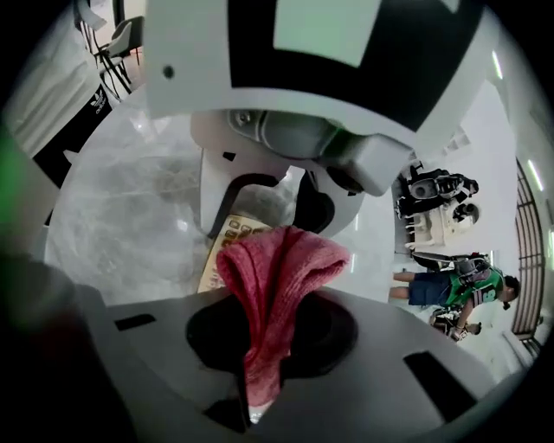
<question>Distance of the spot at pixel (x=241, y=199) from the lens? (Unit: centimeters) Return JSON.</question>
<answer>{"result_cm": 15.5}</answer>
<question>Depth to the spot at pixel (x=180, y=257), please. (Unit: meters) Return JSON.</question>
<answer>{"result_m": 0.117}</answer>
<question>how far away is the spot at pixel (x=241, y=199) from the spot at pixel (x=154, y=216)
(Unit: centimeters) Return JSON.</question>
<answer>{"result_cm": 10.2}</answer>
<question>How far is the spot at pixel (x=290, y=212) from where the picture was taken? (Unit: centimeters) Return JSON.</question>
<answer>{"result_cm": 17.8}</answer>
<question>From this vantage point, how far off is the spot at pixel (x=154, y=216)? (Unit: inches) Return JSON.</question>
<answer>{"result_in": 4.4}</answer>
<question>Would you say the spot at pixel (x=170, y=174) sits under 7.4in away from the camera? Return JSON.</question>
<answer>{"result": true}</answer>
